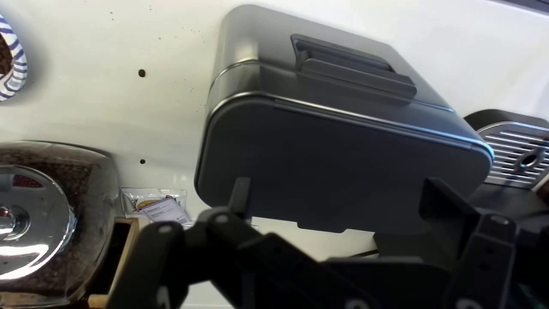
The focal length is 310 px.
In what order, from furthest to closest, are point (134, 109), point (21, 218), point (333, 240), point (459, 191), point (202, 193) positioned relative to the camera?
point (333, 240), point (134, 109), point (21, 218), point (459, 191), point (202, 193)

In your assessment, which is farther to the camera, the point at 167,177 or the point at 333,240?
the point at 333,240

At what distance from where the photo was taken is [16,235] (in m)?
0.352

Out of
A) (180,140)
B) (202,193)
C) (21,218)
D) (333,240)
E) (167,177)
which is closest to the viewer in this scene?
(202,193)

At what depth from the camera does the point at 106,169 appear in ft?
1.498

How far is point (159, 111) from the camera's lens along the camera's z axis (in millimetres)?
447

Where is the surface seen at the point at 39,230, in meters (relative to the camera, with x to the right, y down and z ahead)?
(-0.269, 0.084, 0.357)

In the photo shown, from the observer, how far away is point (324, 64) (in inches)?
10.04

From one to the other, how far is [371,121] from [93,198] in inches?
14.67

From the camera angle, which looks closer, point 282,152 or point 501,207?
point 282,152

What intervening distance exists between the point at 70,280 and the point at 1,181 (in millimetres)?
146

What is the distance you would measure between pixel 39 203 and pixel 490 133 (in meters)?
0.611

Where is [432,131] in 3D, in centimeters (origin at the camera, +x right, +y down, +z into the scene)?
(11.7, -1.8, 23.8)

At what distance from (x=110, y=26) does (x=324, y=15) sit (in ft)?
0.830

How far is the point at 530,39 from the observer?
0.421 metres

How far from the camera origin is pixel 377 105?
0.800ft

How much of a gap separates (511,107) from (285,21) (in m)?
0.390

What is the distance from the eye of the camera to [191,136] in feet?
1.568

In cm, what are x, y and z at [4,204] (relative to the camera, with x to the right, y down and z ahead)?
(-30.2, 5.4, 35.0)

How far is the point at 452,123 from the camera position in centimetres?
25.9

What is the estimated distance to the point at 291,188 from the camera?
257mm

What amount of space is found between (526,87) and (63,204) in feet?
2.125

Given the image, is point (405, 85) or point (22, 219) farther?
point (22, 219)
